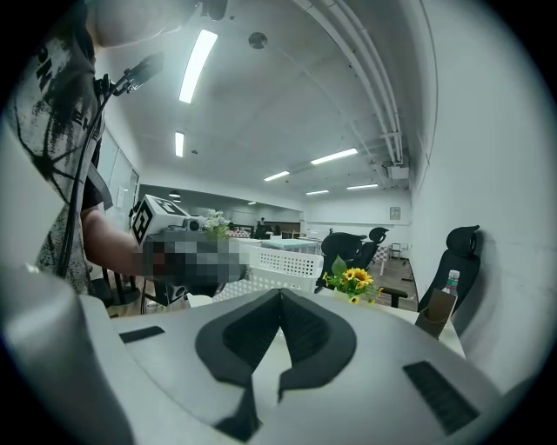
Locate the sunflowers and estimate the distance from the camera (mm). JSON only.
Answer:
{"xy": [353, 279], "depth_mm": 418}

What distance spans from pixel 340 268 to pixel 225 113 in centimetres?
384.7

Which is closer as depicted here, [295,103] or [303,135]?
[295,103]

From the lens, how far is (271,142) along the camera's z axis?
379.3 centimetres

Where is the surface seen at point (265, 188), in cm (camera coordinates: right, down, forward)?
(-64.4, -165.4, 605.4)

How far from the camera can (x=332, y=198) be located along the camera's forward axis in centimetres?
646.1

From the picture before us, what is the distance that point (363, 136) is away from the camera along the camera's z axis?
282.4 cm

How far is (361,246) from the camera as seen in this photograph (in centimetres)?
72.6

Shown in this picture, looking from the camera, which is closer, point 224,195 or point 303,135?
point 303,135

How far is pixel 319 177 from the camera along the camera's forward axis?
5.88 metres

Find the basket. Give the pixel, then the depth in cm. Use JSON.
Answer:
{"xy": [286, 260], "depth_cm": 55.0}

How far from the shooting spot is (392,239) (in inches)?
181.52

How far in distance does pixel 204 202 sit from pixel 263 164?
2.93 m

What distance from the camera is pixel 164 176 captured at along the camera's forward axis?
11.624ft

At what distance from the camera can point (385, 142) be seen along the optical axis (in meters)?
2.68

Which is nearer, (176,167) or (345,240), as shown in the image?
(345,240)

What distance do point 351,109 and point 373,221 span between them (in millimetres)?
4771

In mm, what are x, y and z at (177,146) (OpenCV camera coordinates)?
(-2503, -1898, 2497)

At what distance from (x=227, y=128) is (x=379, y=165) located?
15.402ft
